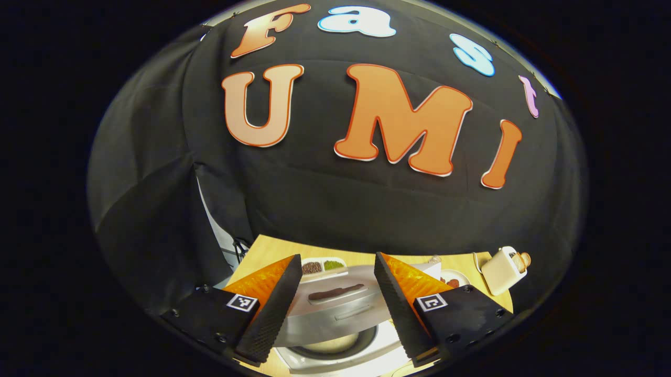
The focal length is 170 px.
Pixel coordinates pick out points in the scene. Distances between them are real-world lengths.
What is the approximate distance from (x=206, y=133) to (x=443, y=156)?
0.864 metres

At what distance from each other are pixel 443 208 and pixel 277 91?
0.684 m

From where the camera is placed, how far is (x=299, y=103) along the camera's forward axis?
390 mm

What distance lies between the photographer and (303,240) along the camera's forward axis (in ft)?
2.291

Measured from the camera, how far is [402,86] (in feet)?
1.057

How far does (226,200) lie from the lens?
0.715 metres

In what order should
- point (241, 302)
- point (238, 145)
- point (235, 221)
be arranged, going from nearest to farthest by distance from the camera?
point (241, 302)
point (238, 145)
point (235, 221)

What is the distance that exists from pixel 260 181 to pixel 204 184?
34.4 centimetres

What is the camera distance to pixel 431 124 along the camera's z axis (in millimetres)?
366

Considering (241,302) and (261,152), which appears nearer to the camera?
(241,302)

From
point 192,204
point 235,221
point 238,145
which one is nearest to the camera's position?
point 238,145

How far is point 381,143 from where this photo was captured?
417mm

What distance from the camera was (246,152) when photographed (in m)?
0.527

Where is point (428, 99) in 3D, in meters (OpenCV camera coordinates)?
(0.242, -0.277, 0.329)

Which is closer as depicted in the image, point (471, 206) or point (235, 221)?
point (471, 206)

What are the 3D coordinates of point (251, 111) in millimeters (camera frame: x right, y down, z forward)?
(-269, -290, 426)

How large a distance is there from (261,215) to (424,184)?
698 mm

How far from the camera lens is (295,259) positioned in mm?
136

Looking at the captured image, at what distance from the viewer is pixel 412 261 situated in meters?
0.573

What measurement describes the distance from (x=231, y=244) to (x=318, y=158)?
0.931 meters

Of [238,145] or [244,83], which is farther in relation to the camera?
[238,145]

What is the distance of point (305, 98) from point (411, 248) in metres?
0.727

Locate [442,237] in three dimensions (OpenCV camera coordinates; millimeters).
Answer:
(446, 221, 577)
